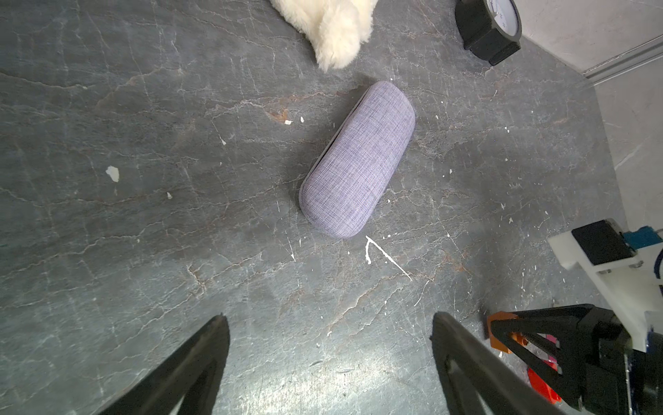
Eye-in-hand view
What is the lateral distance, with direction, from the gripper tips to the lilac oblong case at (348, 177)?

right: 0.014 m

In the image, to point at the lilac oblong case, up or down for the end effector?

up

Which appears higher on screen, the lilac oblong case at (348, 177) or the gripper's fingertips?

the lilac oblong case at (348, 177)

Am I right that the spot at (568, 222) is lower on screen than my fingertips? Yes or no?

no

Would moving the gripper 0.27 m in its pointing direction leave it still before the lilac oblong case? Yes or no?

no

